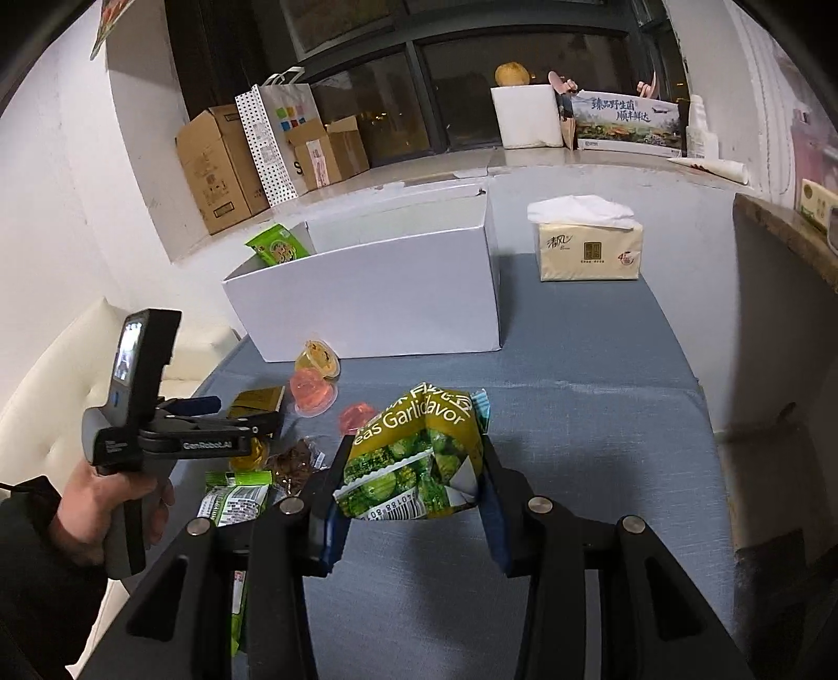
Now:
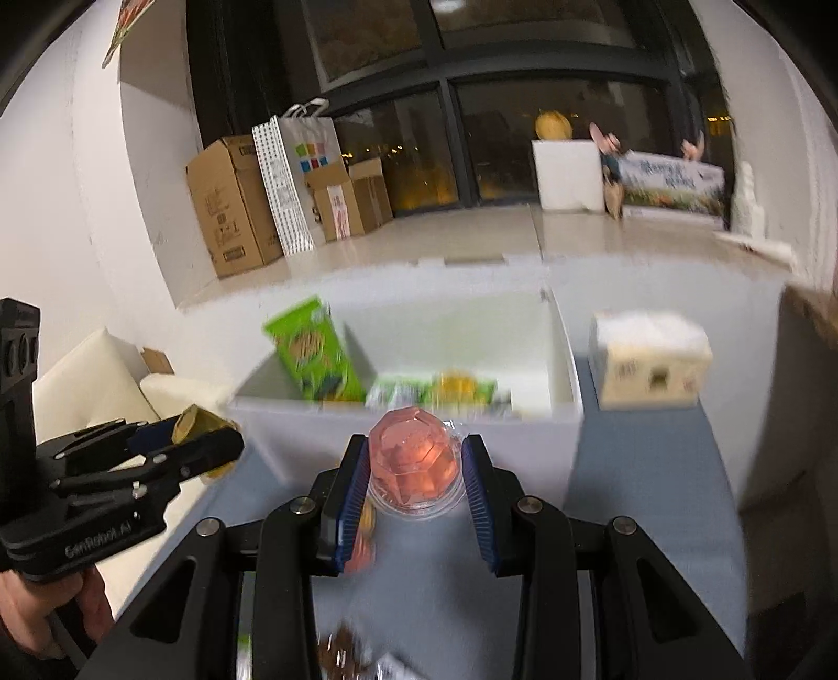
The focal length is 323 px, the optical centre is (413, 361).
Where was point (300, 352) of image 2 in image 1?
[279, 256]
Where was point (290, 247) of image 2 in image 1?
[275, 198]
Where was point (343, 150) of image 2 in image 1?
[322, 113]
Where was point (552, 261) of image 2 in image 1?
[498, 174]
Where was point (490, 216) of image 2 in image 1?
[456, 156]
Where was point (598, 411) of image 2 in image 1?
[539, 283]
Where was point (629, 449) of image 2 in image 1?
[569, 307]
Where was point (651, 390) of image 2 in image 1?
[587, 261]
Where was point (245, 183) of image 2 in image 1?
[231, 145]
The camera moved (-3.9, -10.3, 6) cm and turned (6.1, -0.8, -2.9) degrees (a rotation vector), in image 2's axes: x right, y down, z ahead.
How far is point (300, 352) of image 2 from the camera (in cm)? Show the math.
In image 1: (279, 256)
Lens distortion: too large to triangulate
Estimated depth ~ 33.6 cm
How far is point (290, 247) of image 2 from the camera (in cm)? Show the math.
In image 1: (275, 198)
Lens distortion: too large to triangulate
Estimated depth ~ 80.3 cm
